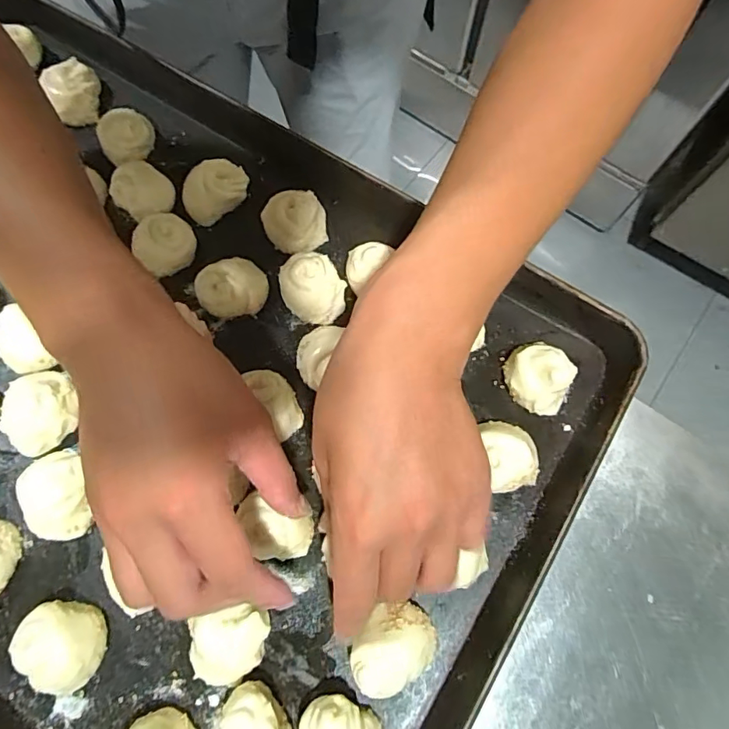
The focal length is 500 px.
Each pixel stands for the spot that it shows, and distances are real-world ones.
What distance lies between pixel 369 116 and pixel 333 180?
0.314 m

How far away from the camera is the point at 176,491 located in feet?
0.642

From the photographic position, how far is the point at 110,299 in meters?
0.218

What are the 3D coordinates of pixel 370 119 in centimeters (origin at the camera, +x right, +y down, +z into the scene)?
(0.8, -31.5, 64.1)

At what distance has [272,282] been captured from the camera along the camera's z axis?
1.172 feet

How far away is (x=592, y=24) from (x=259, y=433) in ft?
0.825

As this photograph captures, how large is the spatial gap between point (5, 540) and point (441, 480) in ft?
0.856

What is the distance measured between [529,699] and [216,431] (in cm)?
23.4

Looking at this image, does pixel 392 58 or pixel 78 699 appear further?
pixel 392 58

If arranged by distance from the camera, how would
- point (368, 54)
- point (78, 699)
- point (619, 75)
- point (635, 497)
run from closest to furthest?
point (619, 75)
point (78, 699)
point (635, 497)
point (368, 54)

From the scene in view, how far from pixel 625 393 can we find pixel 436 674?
20.0 cm

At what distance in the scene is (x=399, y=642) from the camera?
0.874 feet

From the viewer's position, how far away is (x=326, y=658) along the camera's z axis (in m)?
0.282

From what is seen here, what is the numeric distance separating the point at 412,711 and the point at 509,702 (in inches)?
2.22

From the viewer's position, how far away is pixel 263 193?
0.390m

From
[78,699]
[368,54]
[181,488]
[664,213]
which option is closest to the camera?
[181,488]

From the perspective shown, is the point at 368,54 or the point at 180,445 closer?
the point at 180,445

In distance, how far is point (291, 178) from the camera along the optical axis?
39.0cm

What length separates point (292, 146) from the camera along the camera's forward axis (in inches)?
15.27

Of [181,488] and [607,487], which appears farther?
[607,487]

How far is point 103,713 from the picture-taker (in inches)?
10.77

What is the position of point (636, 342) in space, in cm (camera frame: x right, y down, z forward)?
(17.4, -1.4, 31.9)

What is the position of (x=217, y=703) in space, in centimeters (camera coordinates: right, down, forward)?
(-8.1, 18.7, 27.4)
